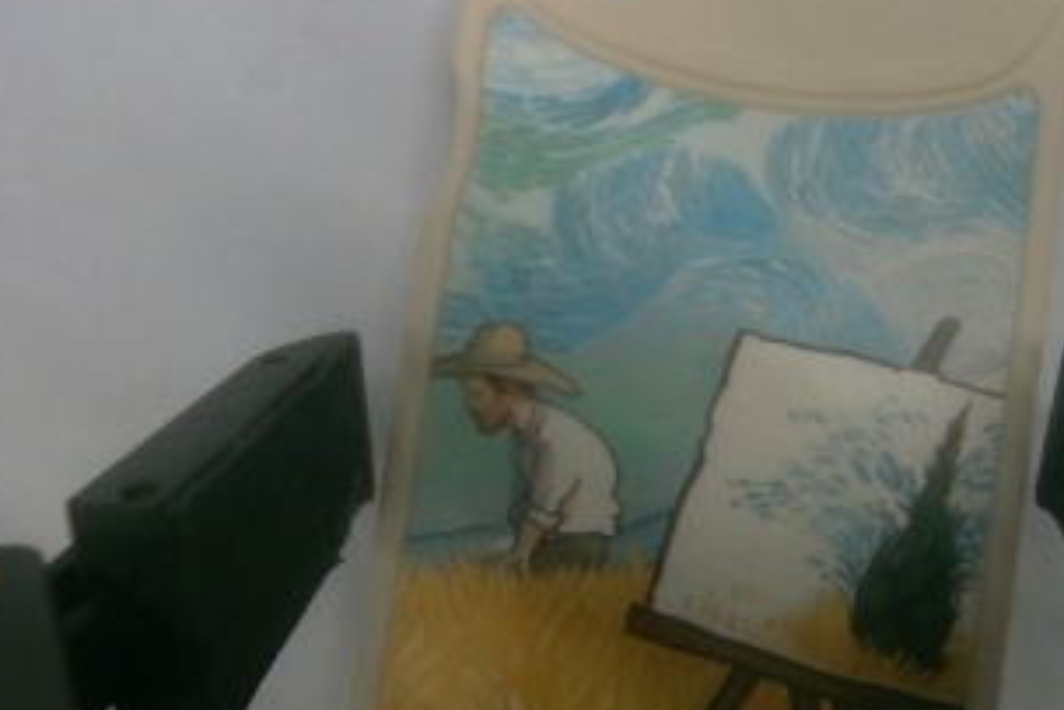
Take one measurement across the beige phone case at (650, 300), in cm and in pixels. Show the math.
Physical size ≈ 7.3 cm
Opposite edges: (424, 275), (1036, 345)
Size in pixels = sqrt((1036 - 424)^2 + (345 - 275)^2) = 616 px
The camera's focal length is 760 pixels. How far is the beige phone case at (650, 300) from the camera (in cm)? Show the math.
Distance from the camera = focal length * physical size / size in pixels = 760 * 7.3 / 616 = 9.0 cm
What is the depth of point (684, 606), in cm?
8.2
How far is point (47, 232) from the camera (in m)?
0.113
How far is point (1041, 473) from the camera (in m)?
0.090
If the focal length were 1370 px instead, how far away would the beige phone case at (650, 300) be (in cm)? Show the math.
Distance from the camera = focal length * physical size / size in pixels = 1370 * 7.3 / 616 = 16.2 cm
